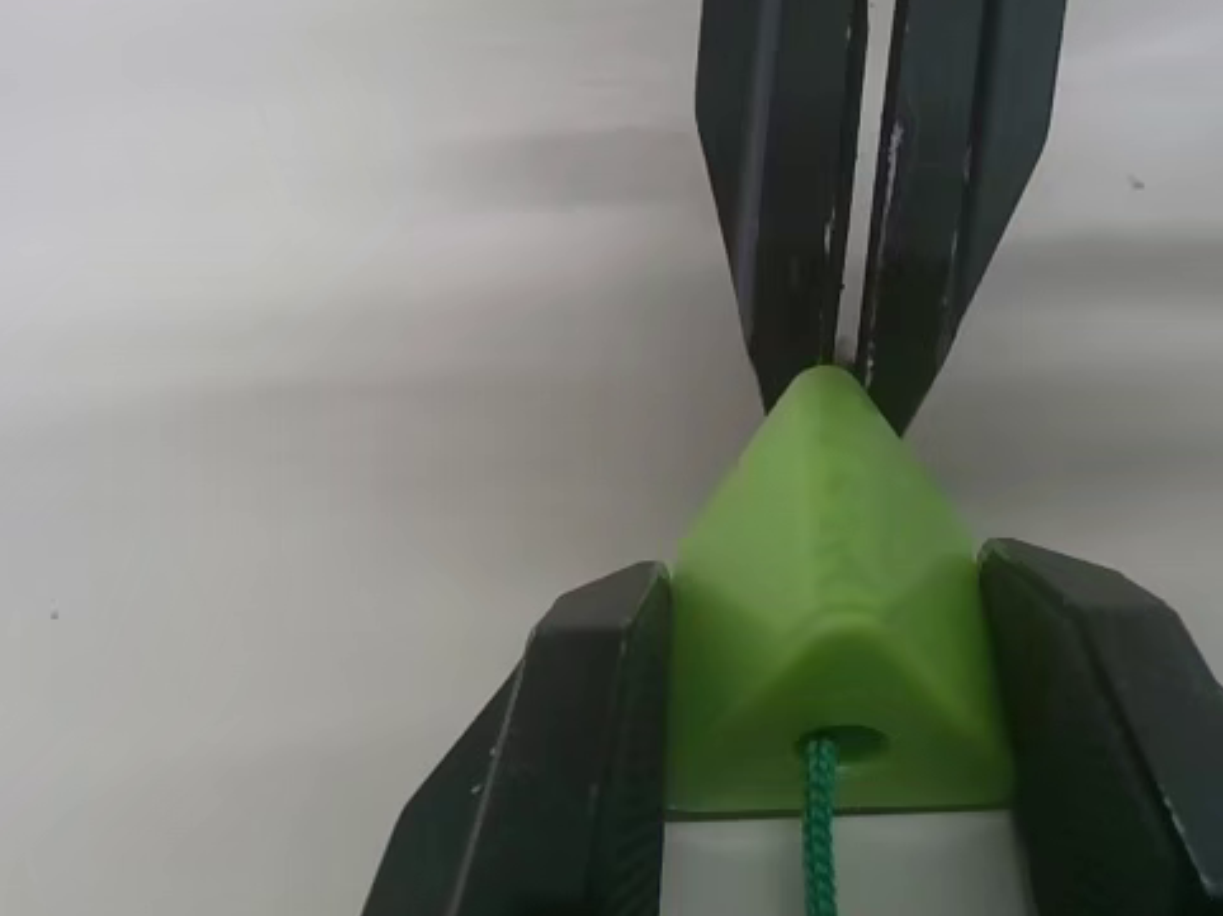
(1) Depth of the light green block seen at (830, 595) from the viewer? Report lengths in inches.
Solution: I'd say 3.1 inches.
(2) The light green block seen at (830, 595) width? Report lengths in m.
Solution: I'd say 0.028 metres.
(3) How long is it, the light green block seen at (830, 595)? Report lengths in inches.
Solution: 1.7 inches end to end.
